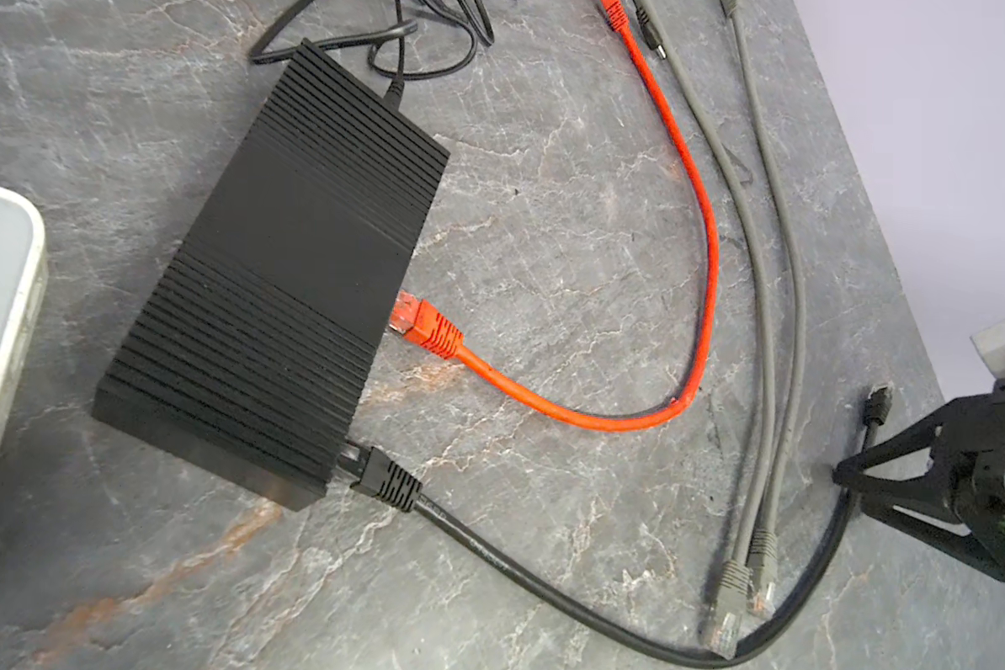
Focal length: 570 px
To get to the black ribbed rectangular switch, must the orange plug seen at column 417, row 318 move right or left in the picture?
left
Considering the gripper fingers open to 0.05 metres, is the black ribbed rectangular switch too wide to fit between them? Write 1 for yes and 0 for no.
1
